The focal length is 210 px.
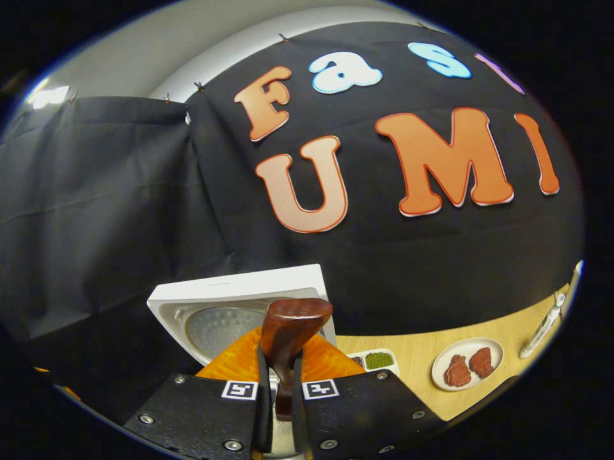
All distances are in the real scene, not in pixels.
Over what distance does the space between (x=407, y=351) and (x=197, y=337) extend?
0.536 meters

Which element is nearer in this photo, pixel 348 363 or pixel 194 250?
pixel 348 363

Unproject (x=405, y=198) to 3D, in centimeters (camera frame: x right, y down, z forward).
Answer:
(26.9, -9.6, 51.0)

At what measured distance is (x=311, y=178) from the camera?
634 millimetres

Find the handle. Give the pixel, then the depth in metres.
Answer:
(286, 336), 0.082 metres

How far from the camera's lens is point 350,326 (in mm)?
710

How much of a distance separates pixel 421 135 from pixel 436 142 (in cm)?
4.5

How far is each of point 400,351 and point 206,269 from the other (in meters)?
0.863

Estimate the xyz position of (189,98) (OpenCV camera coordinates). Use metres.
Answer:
(-0.593, -0.828, 0.756)

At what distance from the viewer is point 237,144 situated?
736 mm

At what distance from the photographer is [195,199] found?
87.6 centimetres

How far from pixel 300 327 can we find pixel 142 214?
2.797ft

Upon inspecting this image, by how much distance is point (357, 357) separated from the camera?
460 mm

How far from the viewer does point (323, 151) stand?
57.9 centimetres

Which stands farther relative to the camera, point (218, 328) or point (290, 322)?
point (218, 328)

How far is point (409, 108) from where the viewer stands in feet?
1.408

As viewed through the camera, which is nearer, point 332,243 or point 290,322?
point 290,322

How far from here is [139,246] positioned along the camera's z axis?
1.972 ft
